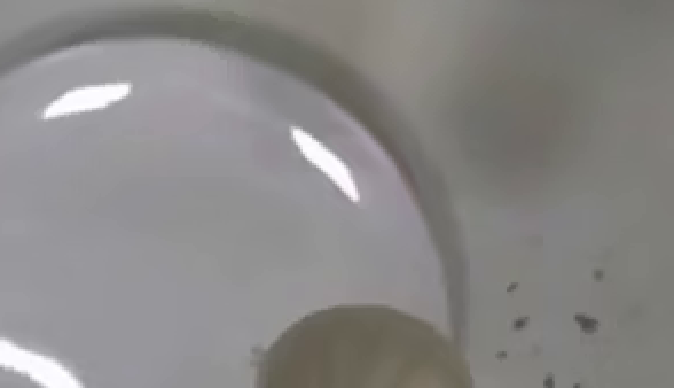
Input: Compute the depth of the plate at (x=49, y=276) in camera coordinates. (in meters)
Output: 0.402 m
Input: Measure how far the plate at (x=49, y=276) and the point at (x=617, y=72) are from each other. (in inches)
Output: 13.6 in
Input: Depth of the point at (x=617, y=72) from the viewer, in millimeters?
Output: 451 mm
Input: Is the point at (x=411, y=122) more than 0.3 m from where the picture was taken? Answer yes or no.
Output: yes
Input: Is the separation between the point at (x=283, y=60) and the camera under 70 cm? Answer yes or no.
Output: yes
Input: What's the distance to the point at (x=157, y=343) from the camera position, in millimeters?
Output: 410 mm
